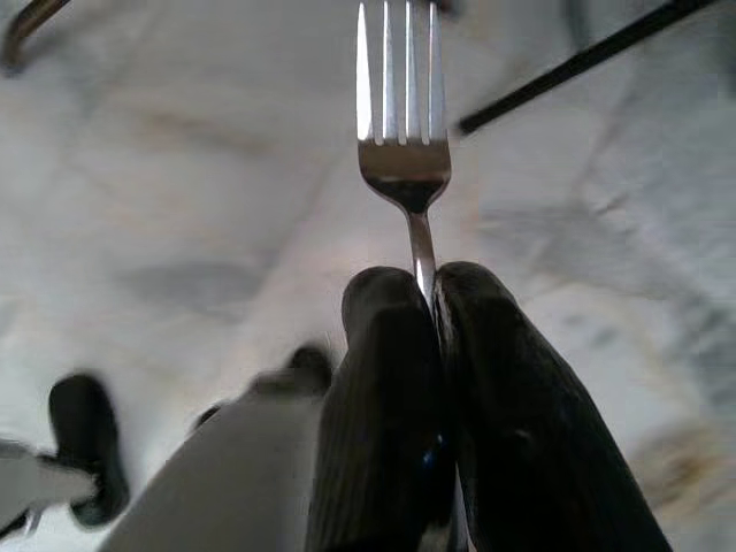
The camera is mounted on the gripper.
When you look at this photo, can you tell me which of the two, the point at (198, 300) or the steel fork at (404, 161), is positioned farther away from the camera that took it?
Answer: The point at (198, 300)
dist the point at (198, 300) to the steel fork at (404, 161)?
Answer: 574 mm
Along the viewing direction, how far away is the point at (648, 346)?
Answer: 662 mm
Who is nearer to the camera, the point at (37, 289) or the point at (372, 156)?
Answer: The point at (372, 156)
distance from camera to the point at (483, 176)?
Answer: 663 mm
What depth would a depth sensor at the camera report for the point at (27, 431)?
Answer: 619 mm
